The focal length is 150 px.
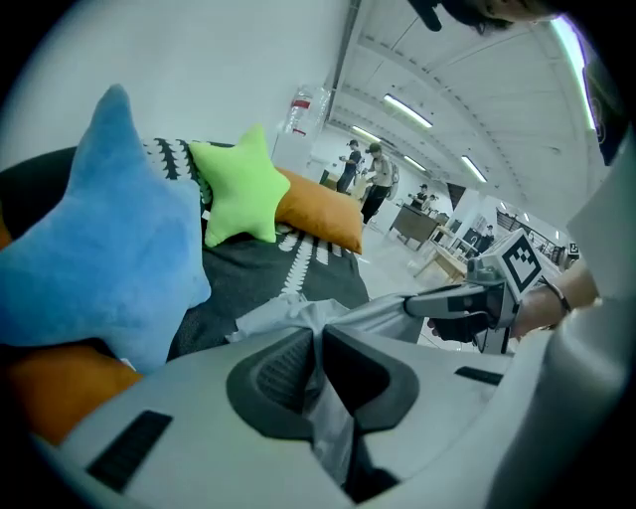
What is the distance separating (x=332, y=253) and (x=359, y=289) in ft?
0.616

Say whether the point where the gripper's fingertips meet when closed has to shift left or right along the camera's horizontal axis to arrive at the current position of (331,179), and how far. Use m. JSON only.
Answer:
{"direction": "right", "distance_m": 0.484}

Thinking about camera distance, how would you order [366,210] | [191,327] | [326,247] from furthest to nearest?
[366,210] > [326,247] > [191,327]

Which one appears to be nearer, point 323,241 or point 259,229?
point 259,229

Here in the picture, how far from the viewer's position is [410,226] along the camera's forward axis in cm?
287.7

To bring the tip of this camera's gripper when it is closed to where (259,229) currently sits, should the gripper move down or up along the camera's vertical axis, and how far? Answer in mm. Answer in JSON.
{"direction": "up", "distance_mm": 123}

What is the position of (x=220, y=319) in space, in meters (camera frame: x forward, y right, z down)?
(0.251, -0.186, 0.132)

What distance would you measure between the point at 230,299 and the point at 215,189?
0.254 m

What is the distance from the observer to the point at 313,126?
1.043 metres

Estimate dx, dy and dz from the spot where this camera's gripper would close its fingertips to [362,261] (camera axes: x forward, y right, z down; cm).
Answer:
(149.6, 50.2, 5.4)

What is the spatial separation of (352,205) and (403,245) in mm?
2801

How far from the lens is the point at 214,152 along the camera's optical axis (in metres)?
0.278

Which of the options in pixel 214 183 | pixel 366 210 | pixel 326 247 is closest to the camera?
pixel 214 183

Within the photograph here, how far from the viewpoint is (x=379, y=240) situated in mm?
2487

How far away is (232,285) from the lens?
321 mm

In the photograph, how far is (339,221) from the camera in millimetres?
570

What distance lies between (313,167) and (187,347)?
8.078 feet

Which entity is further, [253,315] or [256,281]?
[256,281]

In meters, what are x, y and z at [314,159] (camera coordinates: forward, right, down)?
(2.084, -0.017, -1.412)

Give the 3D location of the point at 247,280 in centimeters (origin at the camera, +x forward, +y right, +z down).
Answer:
(34.9, -16.7, 7.1)

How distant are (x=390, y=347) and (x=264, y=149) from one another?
0.505 metres

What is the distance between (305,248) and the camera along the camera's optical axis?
552mm

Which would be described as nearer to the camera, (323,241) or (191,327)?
(191,327)

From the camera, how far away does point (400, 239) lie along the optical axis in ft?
10.559

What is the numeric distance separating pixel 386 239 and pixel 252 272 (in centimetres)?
280.9

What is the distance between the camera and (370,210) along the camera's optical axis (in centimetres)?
285.2

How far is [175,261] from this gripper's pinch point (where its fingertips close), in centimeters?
22.5
